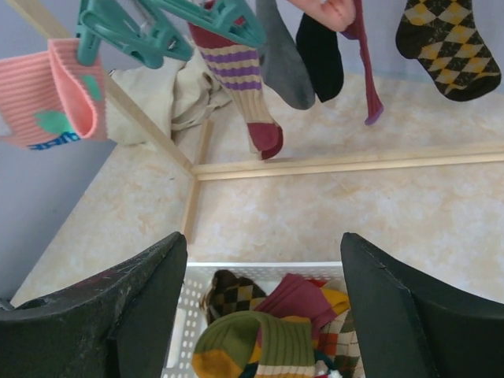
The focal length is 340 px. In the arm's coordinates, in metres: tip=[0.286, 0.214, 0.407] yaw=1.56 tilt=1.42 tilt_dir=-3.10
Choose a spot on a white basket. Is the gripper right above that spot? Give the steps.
White basket: pixel (265, 273)
Where the gripper would land: (353, 346)
Offset right in the image ≈ -0.112 m
Offset up in the image ≈ 0.098 m
Image right, in the arm's axes = (cos(yaw), sin(yaw)) = (cos(1.56), sin(1.56)) = (0.011, 1.000)
Image up, in the arm's axes = (-sin(yaw), cos(yaw)) = (-1.000, 0.011)
Move = offset right * image right + offset up * image up = -0.112 * (0.011, 1.000) + 0.098 * (-1.000, 0.011) = (-0.099, -0.111) m
New position = tip + move = (0.286, 0.214) + (-0.099, -0.111) = (0.187, 0.103) m
Length of the move = sqrt((-0.099)^2 + (-0.111)^2) = 0.149 m
Lined up (within 0.02 m)? 0.149 >= 0.02, so no
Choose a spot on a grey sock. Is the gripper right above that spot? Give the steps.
Grey sock: pixel (287, 79)
Where the gripper would land: (353, 346)
Offset right in the image ≈ -0.031 m
Offset up in the image ≈ 0.308 m
Image right, in the arm's axes = (cos(yaw), sin(yaw)) = (cos(1.56), sin(1.56)) = (0.011, 1.000)
Image up, in the arm's axes = (-sin(yaw), cos(yaw)) = (-1.000, 0.011)
Move = offset right * image right + offset up * image up = -0.031 * (0.011, 1.000) + 0.308 * (-1.000, 0.011) = (-0.308, -0.028) m
New position = tip + move = (0.286, 0.214) + (-0.308, -0.028) = (-0.022, 0.186) m
Length of the move = sqrt((-0.308)^2 + (-0.028)^2) = 0.309 m
Lined up (within 0.02 m)? 0.309 >= 0.02, so no
